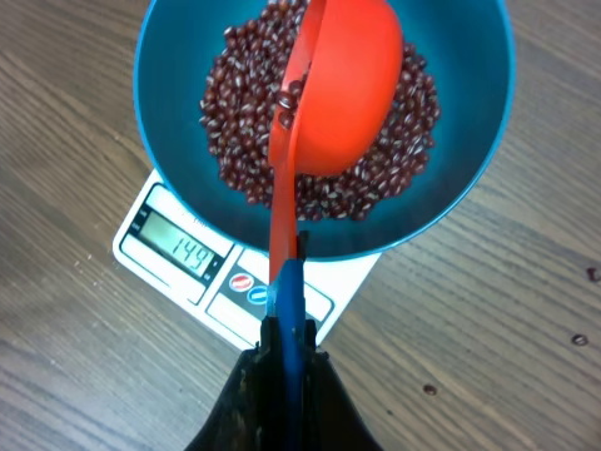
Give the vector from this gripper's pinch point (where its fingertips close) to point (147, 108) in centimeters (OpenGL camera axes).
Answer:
(-7.0, 8.9, -9.2)

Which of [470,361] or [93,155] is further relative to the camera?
[93,155]

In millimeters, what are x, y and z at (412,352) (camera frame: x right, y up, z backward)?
(74, -84, -268)

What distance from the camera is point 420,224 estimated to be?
0.568 feet

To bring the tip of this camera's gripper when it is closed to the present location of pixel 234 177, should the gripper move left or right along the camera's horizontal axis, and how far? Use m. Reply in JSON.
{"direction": "left", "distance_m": 0.036}

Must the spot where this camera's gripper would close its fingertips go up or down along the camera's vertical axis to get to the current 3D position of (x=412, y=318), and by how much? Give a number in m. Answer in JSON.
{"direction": "down", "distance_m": 0.027}

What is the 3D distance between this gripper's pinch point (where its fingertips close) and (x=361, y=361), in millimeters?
189

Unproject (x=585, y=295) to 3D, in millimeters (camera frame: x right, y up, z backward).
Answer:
(183, -45, -260)

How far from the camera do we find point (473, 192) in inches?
10.55

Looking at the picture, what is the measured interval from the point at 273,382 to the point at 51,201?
284 millimetres

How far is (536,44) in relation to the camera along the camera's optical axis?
0.268 m

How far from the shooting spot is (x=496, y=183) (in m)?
0.267

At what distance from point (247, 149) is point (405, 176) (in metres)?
0.087

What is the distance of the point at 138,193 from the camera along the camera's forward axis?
0.947ft

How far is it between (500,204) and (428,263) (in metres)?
0.060

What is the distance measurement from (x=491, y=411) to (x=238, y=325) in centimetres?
17.3

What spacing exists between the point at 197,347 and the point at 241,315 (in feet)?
0.152

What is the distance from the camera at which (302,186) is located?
0.740ft

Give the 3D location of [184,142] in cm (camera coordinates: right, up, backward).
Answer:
(-6.0, 4.3, -21.0)

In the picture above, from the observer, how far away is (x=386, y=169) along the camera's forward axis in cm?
22.1

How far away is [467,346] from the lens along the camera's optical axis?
26.5 cm

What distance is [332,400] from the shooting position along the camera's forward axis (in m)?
0.068

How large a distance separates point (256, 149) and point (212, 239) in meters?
0.072

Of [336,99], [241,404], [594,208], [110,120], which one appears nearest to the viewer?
[241,404]

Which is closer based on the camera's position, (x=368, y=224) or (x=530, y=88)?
(x=368, y=224)

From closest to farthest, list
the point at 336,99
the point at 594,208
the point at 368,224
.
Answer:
the point at 336,99
the point at 368,224
the point at 594,208

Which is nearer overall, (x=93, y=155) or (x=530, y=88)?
(x=530, y=88)
